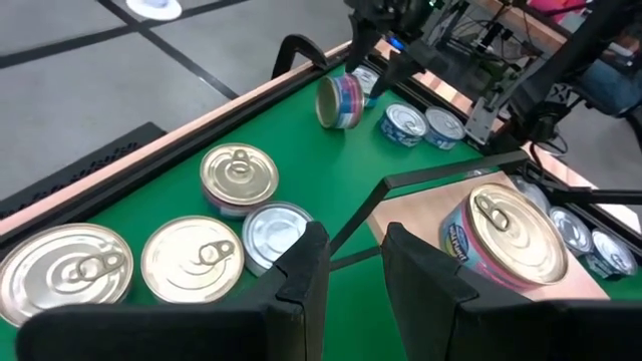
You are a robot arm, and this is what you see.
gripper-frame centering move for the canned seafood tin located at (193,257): left by 0.131 m / down by 0.110 m
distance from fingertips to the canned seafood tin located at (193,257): 0.234 m
